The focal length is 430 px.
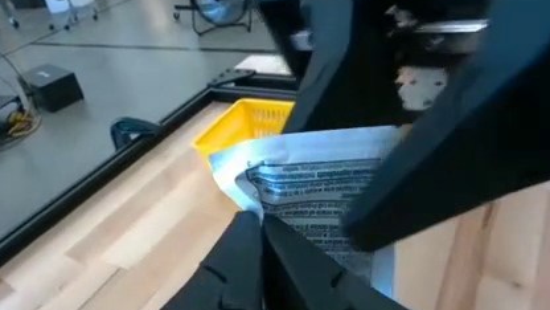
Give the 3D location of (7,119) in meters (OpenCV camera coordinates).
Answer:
(-1.871, -0.246, 2.790)

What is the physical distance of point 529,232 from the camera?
37.2 cm

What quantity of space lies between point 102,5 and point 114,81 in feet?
7.984

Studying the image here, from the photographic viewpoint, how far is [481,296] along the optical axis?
326mm

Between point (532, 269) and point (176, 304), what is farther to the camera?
point (532, 269)

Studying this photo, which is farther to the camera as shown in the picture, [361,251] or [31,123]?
[31,123]

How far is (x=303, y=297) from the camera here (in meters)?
0.068

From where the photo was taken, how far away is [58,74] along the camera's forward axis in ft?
9.841

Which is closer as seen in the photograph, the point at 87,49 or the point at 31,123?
the point at 31,123

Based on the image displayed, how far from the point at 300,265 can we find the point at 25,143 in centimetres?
301.1

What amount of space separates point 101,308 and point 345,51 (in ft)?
1.060

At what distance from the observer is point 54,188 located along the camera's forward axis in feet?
7.004

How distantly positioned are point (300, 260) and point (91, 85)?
11.702ft

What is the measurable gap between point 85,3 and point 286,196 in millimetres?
5752

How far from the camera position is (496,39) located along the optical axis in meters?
0.106

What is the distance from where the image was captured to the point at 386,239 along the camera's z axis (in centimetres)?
10.7

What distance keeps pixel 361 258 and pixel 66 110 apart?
10.674ft

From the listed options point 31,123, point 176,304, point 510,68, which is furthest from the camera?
point 31,123

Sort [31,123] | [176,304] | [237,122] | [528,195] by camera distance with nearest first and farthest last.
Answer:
[176,304]
[528,195]
[237,122]
[31,123]

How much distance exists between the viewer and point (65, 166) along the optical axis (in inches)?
91.38

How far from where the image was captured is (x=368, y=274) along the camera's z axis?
115mm

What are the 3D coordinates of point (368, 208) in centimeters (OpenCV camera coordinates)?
(2.1, 1.2, 10.2)

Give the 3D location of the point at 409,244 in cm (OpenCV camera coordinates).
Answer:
(11.3, 7.6, 37.8)
